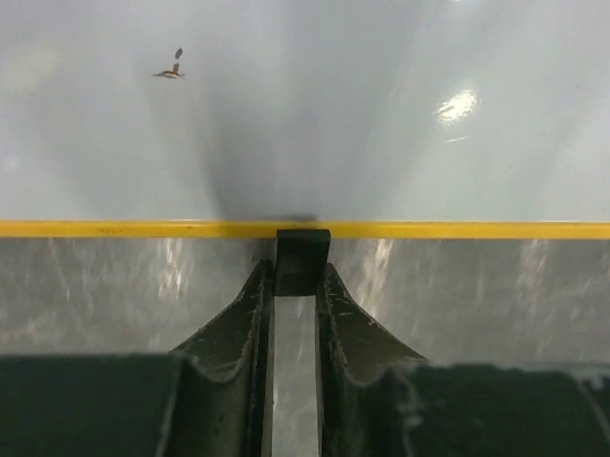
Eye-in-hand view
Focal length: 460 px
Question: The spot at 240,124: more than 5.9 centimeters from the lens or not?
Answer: yes

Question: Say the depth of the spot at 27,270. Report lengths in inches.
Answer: 5.8 inches

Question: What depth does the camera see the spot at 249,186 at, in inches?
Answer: 5.6 inches

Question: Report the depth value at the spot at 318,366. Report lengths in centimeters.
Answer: 13.1 centimeters

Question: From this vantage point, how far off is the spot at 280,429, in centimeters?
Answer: 17.4 centimeters

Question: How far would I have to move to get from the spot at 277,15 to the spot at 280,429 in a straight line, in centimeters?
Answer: 14.5 centimeters

